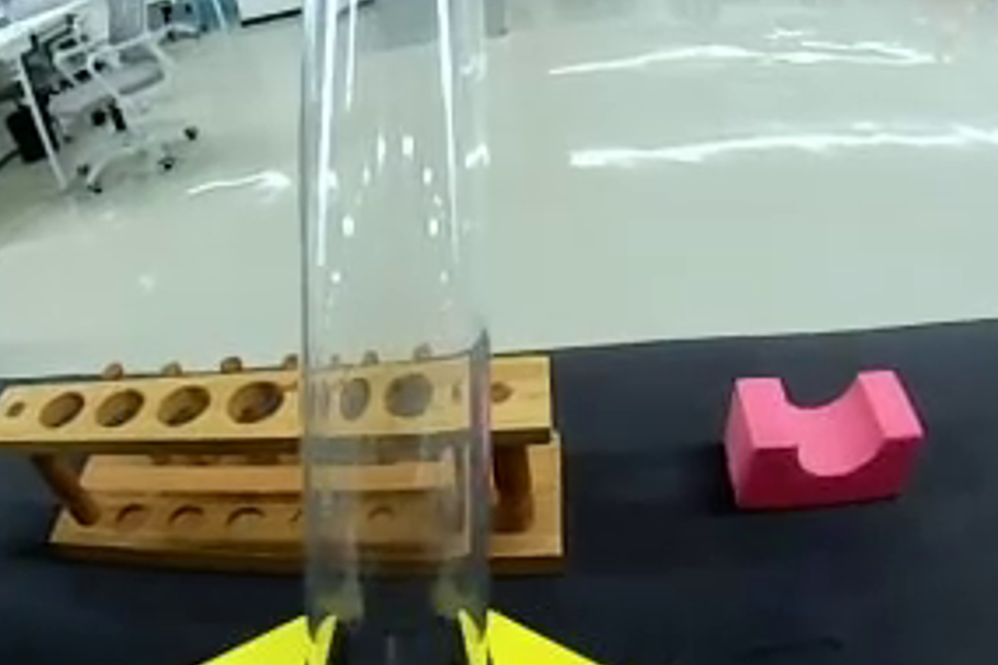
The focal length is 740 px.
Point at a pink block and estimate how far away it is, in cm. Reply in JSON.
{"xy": [842, 449], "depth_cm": 27.4}
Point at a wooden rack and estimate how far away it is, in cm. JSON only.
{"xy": [204, 484], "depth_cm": 33.1}
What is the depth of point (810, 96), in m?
2.554
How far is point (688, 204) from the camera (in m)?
2.060
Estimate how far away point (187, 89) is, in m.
3.719
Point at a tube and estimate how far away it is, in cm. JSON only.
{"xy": [390, 19], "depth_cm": 9.3}
